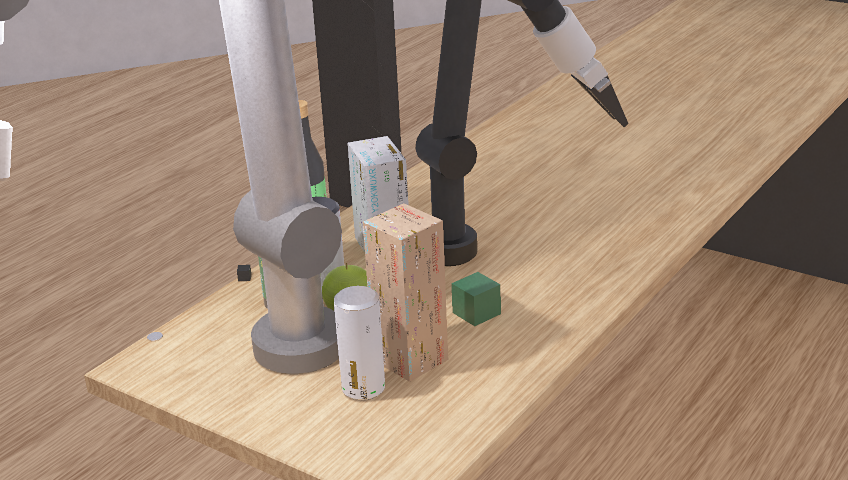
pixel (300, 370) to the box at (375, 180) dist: 0.32 m
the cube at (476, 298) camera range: 1.55 m
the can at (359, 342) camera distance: 1.38 m
